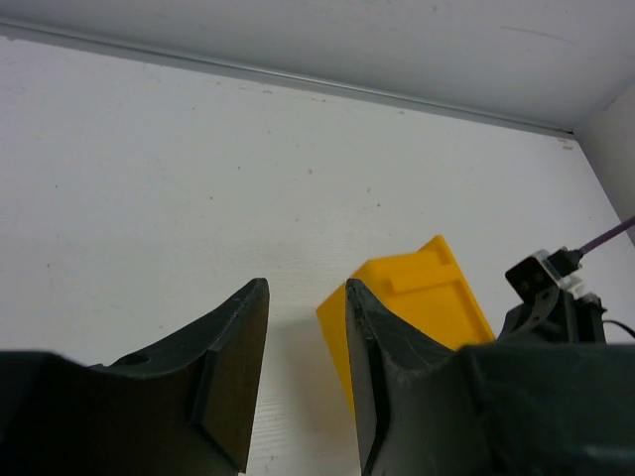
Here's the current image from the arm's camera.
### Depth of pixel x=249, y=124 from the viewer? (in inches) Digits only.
20.6

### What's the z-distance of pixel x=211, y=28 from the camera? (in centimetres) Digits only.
54.3

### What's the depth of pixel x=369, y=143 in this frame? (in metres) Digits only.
0.582

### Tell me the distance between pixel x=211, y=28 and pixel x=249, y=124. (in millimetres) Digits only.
156

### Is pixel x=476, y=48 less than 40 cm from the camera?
nope

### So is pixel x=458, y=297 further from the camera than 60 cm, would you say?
nope

